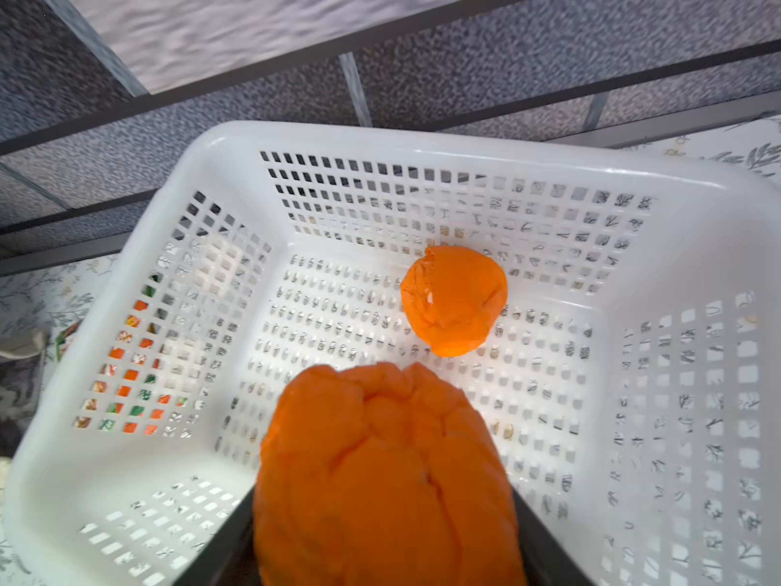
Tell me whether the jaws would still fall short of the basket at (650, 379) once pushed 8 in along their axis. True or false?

False

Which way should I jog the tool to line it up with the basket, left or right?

Hmm, right.

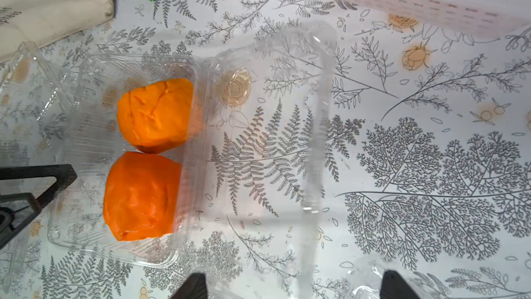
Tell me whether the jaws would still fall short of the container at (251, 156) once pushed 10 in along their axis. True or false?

False

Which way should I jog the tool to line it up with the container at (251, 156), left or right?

Hmm, left.

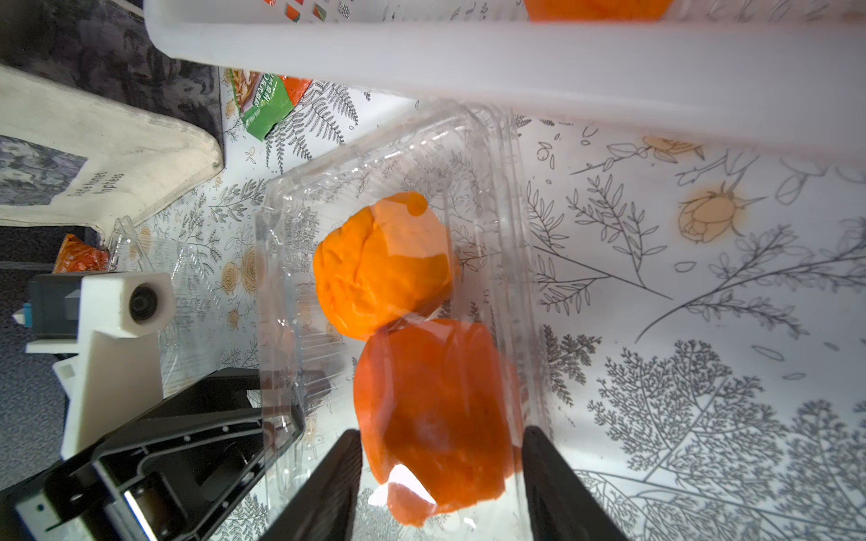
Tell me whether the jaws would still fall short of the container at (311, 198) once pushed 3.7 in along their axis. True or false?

True

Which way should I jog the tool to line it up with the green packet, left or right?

Hmm, left.

